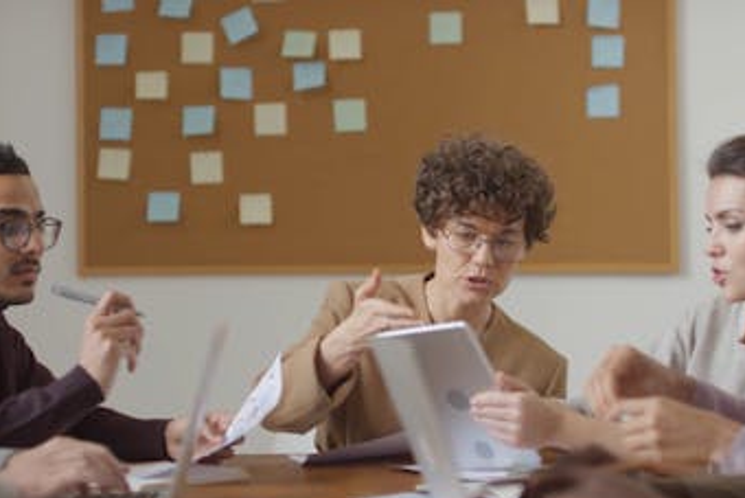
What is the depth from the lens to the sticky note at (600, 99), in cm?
349.6
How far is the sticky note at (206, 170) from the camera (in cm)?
352.3
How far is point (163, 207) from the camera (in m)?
3.52
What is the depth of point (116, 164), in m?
3.52
